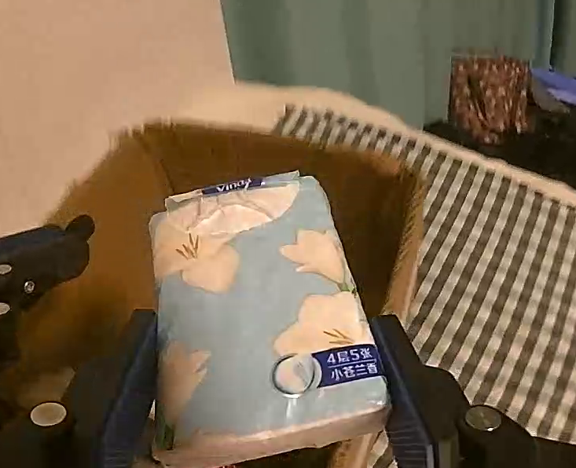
(1) Depth estimate for the point at column 347, row 199, please. In cm, please. A rough figure will do.
Solution: 32 cm.
(2) Which of the point at column 539, row 9 and the point at column 255, row 334 is at the greater distance from the camera?
Solution: The point at column 539, row 9.
(3) Is the point at column 225, row 141 farther from the camera than the point at column 460, row 449, or is it the other way around?
Solution: The point at column 225, row 141.
(4) At what distance from the camera does the point at column 473, row 454 appear? In cm, please. A rough figure will do.
Solution: 7 cm.
(5) what depth is the point at column 567, row 401 at
In cm, please. A rough figure will do.
Solution: 29 cm.
